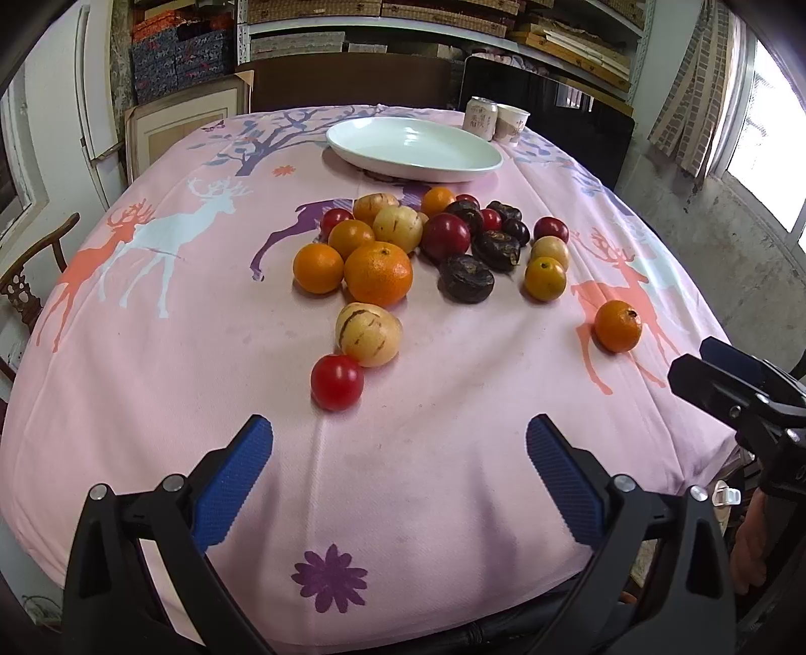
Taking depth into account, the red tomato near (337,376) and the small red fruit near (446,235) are 6 inches apart.
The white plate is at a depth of 17 inches.
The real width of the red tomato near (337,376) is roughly 1 inch.
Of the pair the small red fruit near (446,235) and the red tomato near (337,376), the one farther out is the small red fruit.
